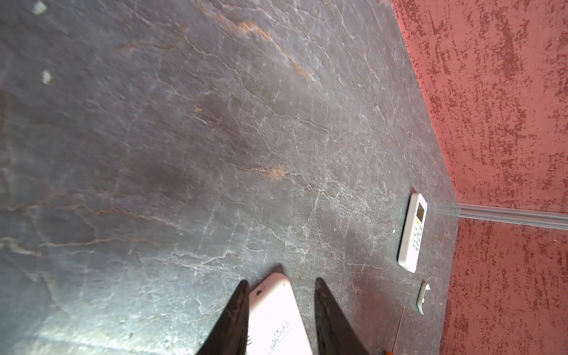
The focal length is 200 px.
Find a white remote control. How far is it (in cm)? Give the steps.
Position in the image: (409, 250)
Edge pixels: (405, 269), (420, 193)
Apparent size = sqrt((420 - 405)^2 + (269 - 193)^2) = 77 px
Actual size: about 13.2 cm
Distance from the camera = focal length * actual size / apparent size = 200 * 13.2 / 77 = 34.3 cm
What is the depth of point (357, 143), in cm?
26.6
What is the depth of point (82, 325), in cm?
10.3
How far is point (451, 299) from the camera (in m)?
0.62
